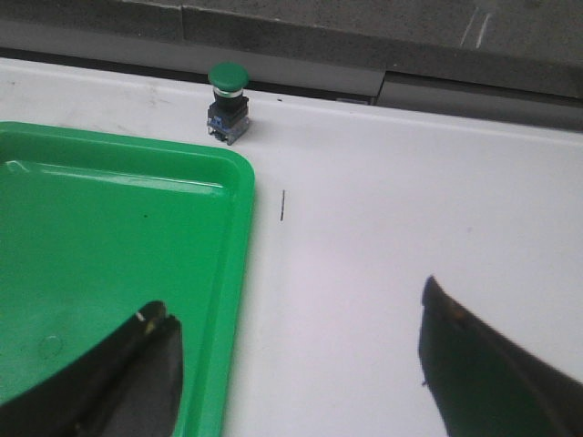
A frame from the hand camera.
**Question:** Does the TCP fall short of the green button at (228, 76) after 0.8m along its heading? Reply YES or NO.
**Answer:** NO

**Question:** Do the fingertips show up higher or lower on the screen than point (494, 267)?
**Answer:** lower

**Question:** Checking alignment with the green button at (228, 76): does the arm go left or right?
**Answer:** left

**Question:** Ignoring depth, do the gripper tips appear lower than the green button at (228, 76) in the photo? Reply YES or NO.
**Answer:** YES

